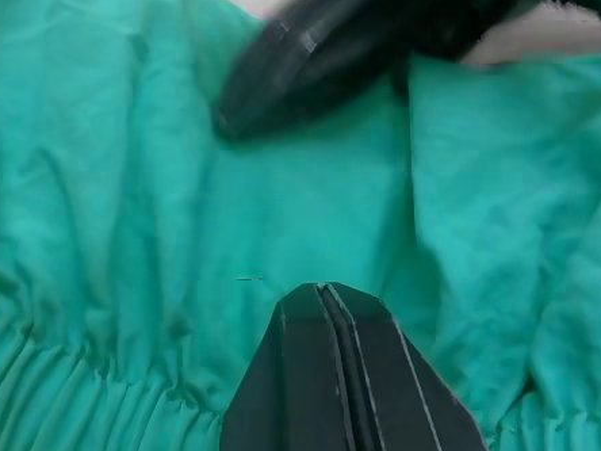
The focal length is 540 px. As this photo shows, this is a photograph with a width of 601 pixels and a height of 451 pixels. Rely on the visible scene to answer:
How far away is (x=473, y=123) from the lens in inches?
5.60

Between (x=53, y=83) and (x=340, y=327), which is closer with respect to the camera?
(x=340, y=327)

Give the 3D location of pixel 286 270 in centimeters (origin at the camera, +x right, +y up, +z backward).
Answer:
(-0.3, -0.9, -10.9)

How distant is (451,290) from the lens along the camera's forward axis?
0.334ft

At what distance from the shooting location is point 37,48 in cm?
13.2

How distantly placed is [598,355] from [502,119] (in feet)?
0.24

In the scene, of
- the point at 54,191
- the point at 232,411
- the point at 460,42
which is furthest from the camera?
the point at 460,42

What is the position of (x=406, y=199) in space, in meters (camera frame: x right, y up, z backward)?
(0.025, 0.006, -0.131)

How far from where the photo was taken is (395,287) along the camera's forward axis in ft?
0.38

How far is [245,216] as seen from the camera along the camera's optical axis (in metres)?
0.12

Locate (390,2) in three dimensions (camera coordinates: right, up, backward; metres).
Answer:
(0.025, 0.062, -0.154)

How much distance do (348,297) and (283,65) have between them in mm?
73

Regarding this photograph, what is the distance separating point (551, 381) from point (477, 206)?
42mm

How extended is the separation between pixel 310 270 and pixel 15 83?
8.4 centimetres

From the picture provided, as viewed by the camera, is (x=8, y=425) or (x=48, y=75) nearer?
(x=8, y=425)

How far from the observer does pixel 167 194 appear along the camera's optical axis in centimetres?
11.1

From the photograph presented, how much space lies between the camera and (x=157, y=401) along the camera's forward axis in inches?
3.41

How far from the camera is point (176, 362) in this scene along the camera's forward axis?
3.60 inches

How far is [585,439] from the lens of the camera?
8.4 cm

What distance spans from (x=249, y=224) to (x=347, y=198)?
0.084 ft

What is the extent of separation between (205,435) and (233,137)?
70mm

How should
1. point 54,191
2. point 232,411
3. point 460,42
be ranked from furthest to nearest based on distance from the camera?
1. point 460,42
2. point 54,191
3. point 232,411

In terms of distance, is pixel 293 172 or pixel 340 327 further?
pixel 293 172
